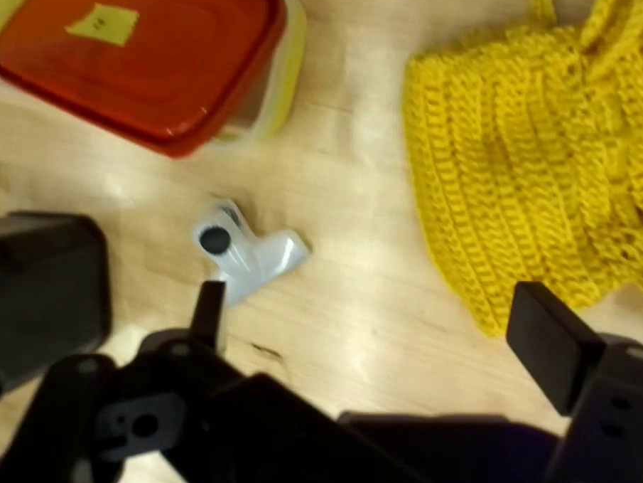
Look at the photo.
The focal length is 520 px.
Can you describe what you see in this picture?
My black gripper is over a light wooden surface with a grey-white pipe-like fitting, a yellow knitted item, a container with a red lid and a black object at the left edge.
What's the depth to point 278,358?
415 mm.
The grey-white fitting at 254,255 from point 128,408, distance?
265 mm.
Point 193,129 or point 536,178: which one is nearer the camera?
Point 193,129.
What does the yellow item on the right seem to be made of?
Knitted or crocheted yarn
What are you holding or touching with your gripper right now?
I don't appear to be holding anything, as my gripper's fingers are open with nothing between them.
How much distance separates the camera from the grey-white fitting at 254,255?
370 mm.
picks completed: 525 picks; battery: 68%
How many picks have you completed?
I have completed 525 picks.
